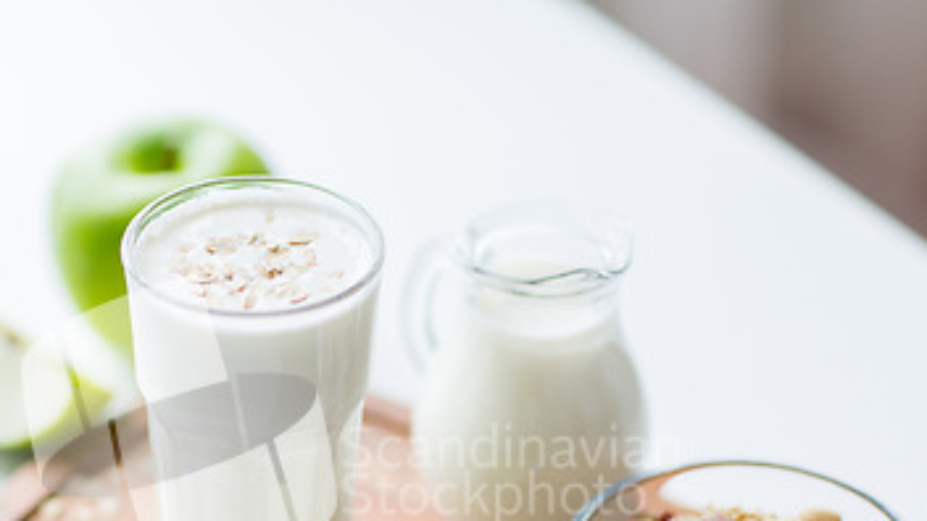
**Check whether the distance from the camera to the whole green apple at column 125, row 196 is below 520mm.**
No

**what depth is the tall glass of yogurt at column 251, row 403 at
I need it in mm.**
The distance between the camera and the tall glass of yogurt at column 251, row 403 comes out to 714mm.

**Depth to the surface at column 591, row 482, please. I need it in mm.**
The picture puts the surface at column 591, row 482 at a depth of 801mm.

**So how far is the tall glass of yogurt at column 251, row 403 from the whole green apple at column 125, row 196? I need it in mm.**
The Euclidean distance from the tall glass of yogurt at column 251, row 403 to the whole green apple at column 125, row 196 measures 202mm.

